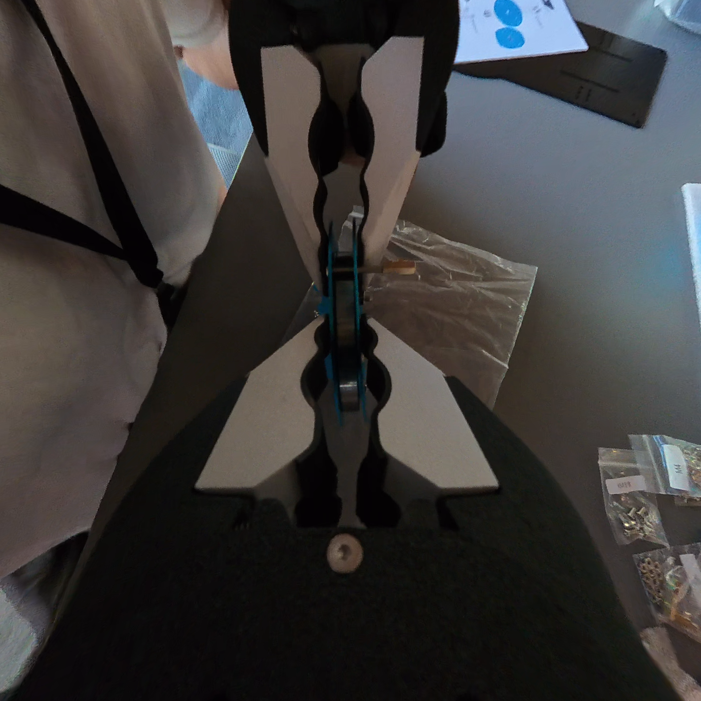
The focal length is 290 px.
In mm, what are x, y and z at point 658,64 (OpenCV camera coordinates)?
(353, -327, 337)

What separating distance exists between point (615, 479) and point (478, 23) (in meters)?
0.498

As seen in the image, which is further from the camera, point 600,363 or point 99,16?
point 600,363

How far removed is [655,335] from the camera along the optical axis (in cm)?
24.9

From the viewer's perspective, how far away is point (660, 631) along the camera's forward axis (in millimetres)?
192

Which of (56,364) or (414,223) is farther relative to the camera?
(414,223)

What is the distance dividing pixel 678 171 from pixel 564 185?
0.121 metres

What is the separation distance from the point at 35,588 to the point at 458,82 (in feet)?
2.181

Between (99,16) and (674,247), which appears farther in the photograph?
(674,247)

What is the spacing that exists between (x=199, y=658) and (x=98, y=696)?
0.038 ft

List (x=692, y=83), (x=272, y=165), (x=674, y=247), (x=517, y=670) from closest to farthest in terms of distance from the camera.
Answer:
(x=517, y=670), (x=272, y=165), (x=674, y=247), (x=692, y=83)

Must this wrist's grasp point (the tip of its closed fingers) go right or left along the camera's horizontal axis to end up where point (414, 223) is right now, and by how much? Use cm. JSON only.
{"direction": "right", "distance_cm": 6.1}

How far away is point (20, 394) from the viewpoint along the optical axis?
0.439ft

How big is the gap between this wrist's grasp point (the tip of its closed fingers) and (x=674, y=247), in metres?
0.335

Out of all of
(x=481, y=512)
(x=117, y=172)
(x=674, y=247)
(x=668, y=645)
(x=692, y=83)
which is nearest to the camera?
(x=481, y=512)

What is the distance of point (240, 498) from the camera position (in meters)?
0.062

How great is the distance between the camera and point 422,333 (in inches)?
9.70

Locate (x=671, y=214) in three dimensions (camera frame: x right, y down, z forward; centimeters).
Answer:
(30.9, -13.1, 28.3)

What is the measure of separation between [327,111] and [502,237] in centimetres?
20.9

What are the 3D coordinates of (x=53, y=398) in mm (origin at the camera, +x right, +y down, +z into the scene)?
(-150, 24, 148)

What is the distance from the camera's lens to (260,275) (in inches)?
10.19

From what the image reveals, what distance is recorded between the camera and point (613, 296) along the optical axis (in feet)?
0.849

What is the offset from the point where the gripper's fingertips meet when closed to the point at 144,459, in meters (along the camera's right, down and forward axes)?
(-0.150, 0.095, 0.064)

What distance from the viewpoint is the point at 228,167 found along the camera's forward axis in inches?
15.22

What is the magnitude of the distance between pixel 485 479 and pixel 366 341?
0.072m

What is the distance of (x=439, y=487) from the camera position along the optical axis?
0.063m

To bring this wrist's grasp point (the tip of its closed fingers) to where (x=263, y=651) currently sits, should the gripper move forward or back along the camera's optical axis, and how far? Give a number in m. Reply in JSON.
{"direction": "back", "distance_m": 0.112}
